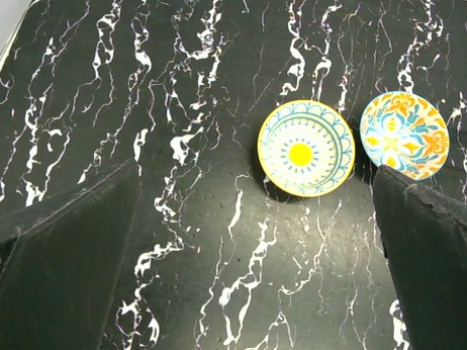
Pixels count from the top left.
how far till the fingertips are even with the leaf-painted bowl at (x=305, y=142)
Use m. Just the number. 0.241
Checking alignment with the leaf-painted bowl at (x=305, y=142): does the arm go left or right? right
